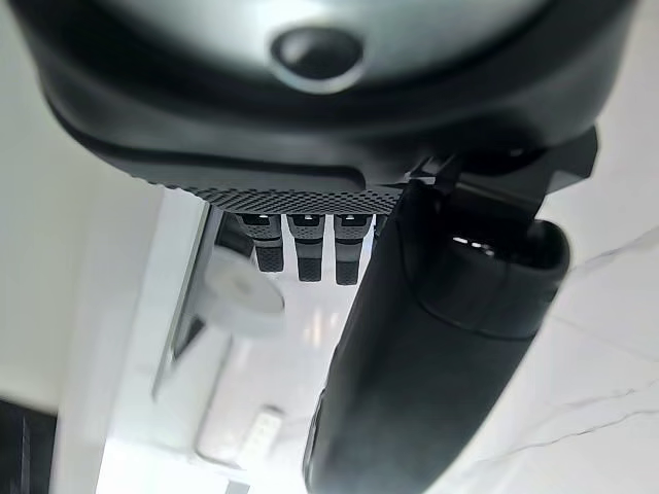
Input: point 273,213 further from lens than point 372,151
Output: Yep.
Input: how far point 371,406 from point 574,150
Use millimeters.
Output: approx 72 mm
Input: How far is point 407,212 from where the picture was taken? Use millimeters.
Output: Looks like 68 mm.
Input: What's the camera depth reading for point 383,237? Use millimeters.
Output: About 74 mm.
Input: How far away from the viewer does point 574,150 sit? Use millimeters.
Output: Maybe 61 mm.
